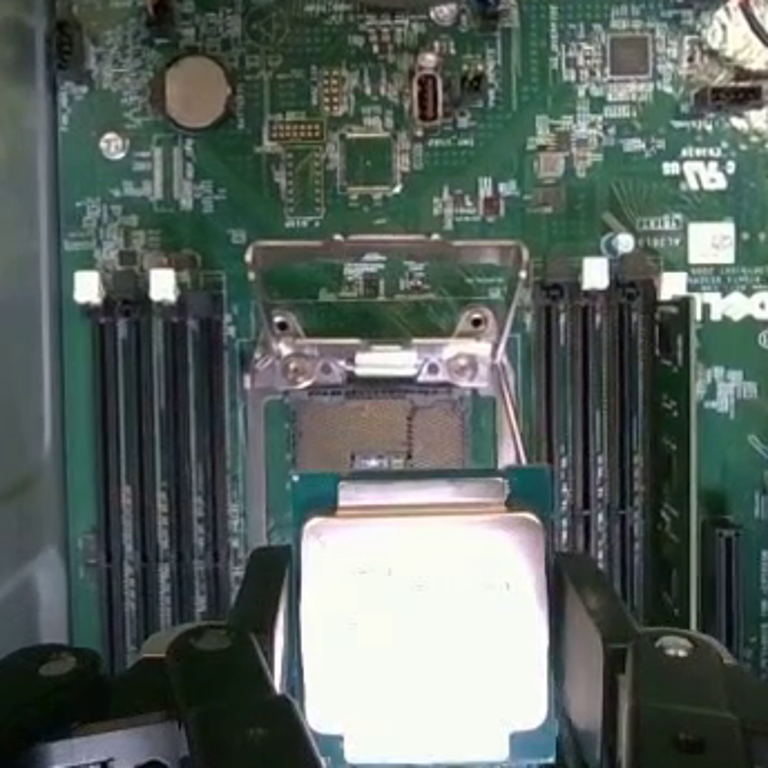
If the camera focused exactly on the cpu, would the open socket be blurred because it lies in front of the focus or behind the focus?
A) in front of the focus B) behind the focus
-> B
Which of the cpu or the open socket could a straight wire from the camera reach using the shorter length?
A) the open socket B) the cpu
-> B
